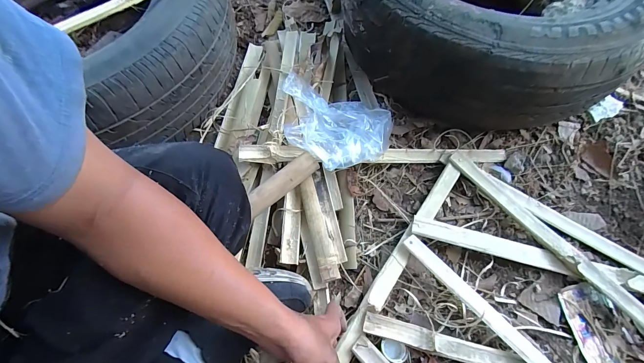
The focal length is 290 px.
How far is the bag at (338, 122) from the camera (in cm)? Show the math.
Edges: (282, 88), (391, 131)
Real span ≈ 20.5 cm
Span in pixels = √((391 − 282)² + (131 − 88)²) = 117 px
Depth = focal length × real span / span in pixels = 290 × 20.5 / 117 = 50.8 cm
